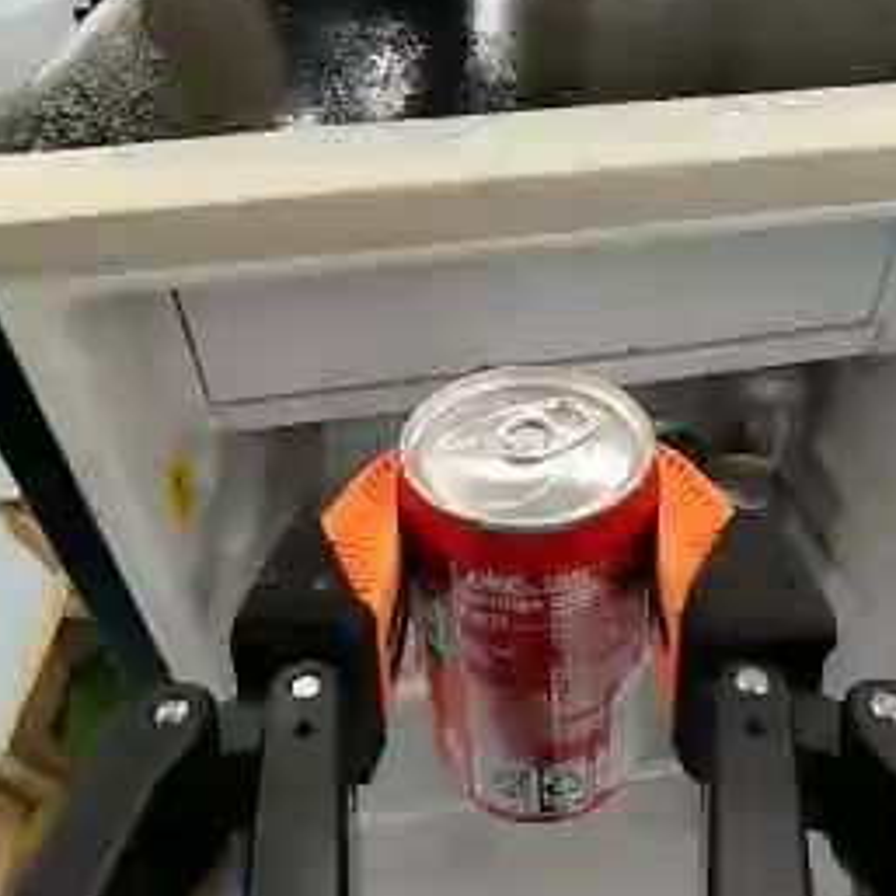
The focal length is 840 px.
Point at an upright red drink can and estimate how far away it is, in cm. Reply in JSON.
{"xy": [538, 646], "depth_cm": 17.5}
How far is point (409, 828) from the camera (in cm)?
64.3
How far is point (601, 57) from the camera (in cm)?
34.1
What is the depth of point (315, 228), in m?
0.250
